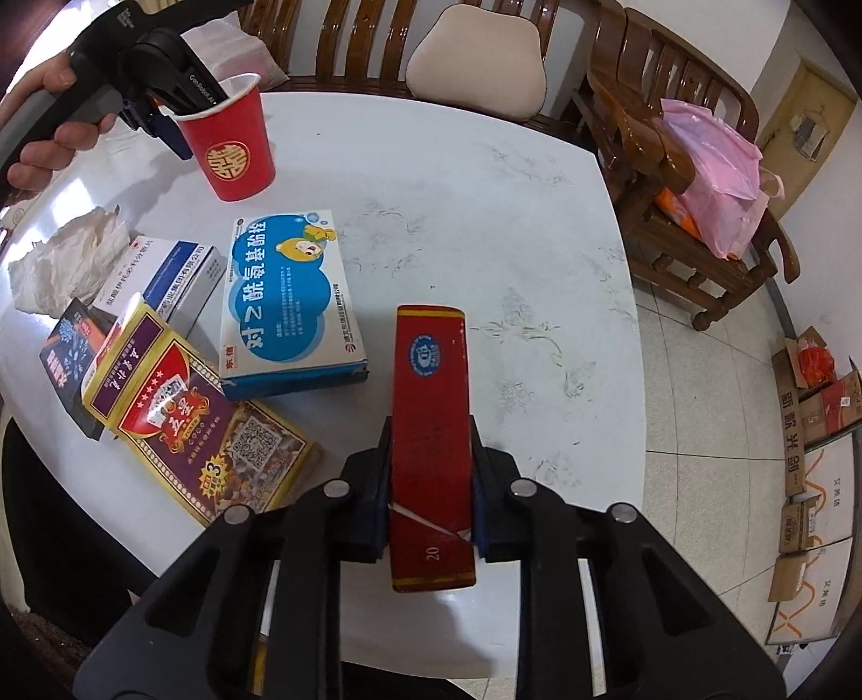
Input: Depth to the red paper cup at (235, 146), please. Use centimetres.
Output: From the viewpoint of this photo, the red paper cup at (235, 146) is 15.4 cm away.
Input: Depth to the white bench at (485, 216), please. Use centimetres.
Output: From the viewpoint of this photo, the white bench at (485, 216) is 22.1 cm away.
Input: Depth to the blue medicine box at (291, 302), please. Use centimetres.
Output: From the viewpoint of this photo, the blue medicine box at (291, 302) is 13.3 cm away.
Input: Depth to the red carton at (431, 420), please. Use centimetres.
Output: From the viewpoint of this photo, the red carton at (431, 420) is 9.1 cm away.
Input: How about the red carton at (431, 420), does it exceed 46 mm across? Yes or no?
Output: No
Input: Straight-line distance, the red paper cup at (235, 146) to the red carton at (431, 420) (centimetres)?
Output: distance from the red paper cup at (235, 146) to the red carton at (431, 420) is roughly 20.3 cm
